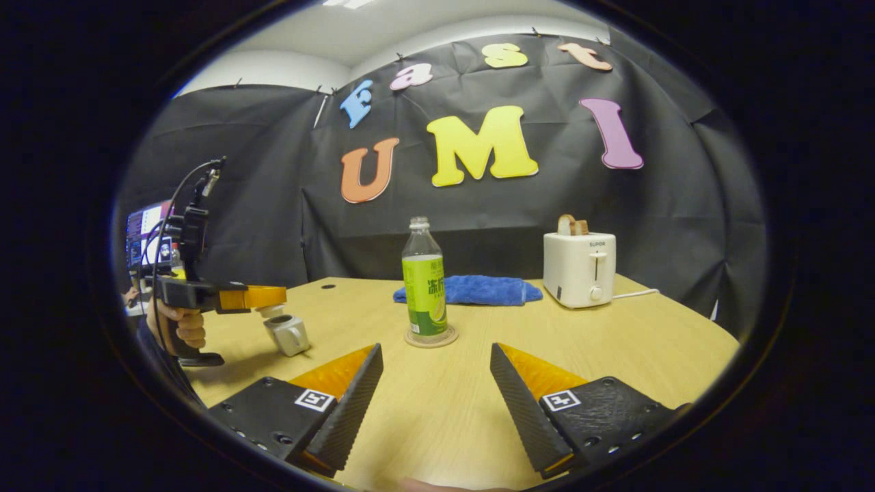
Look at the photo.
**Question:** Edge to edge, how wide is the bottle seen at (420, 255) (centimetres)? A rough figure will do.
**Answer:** Approximately 6 cm.

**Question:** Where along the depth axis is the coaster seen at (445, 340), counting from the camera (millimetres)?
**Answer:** Approximately 324 mm.

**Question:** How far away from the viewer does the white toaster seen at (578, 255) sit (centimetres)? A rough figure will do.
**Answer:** Approximately 35 cm.

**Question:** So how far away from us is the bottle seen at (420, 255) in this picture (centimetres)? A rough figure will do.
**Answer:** Approximately 30 cm.

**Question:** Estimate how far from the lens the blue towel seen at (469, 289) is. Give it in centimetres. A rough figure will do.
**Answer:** Approximately 51 cm.

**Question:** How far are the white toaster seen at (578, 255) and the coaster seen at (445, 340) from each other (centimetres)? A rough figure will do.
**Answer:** Approximately 29 cm.

